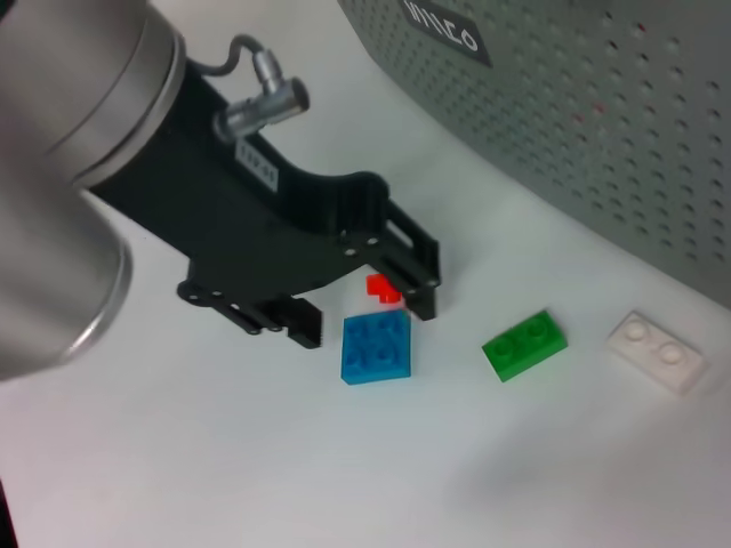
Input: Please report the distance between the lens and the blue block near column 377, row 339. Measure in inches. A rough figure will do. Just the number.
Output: 12
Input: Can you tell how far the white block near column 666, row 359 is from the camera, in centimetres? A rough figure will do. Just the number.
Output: 26
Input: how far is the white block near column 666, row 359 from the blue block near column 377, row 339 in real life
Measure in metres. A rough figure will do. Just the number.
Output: 0.12
